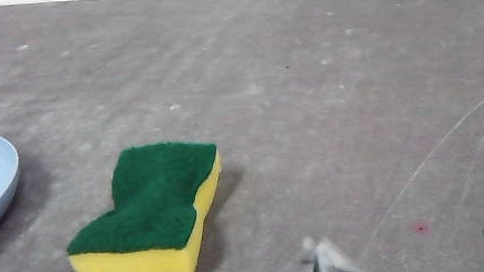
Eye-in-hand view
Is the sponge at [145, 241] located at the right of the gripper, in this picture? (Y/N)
N

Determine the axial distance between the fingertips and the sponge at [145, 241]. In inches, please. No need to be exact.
~5 inches

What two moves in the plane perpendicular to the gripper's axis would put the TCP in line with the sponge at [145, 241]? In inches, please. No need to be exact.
4 inches left and 3 inches down

